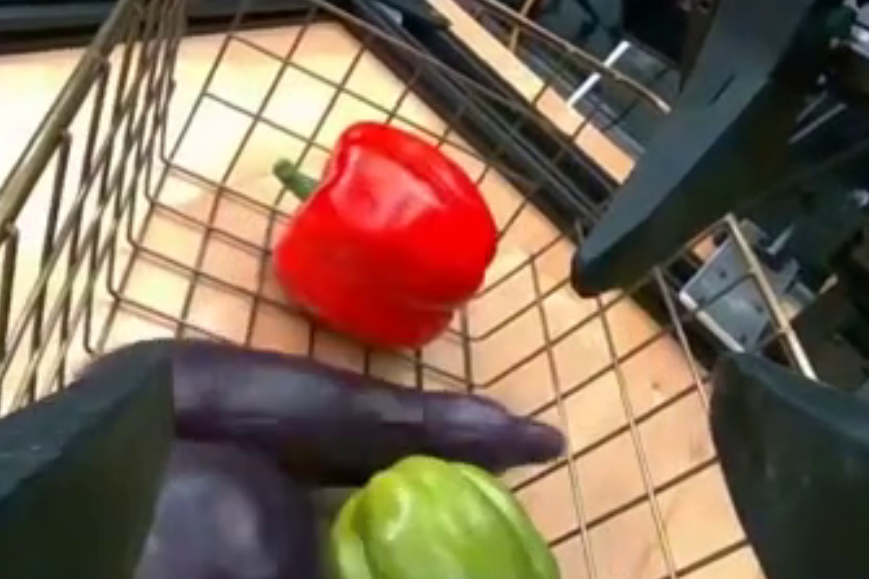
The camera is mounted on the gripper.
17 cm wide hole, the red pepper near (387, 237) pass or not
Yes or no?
yes

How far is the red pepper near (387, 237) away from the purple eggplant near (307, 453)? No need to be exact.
~9 cm

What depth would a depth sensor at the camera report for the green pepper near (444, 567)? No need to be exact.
About 22 cm.

